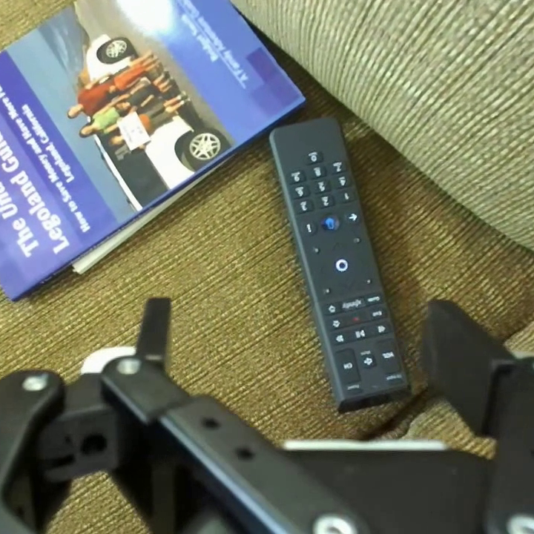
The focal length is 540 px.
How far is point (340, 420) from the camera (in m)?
0.35
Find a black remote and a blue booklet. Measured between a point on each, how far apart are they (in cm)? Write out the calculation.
Black remote: at (320, 193), depth ≈ 33.6 cm
Blue booklet: at (116, 102), depth ≈ 36.2 cm
Offset across the image ≈ 14.5 cm
Depth offset = 36.2 - 33.6 = 2.6 cm
Total distance = sqrt(offset across the image^2 + depth offset^2) = sqrt(14.5^2 + 2.6^2) = 14.7 cm
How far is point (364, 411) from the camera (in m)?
0.35
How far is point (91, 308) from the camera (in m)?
0.36
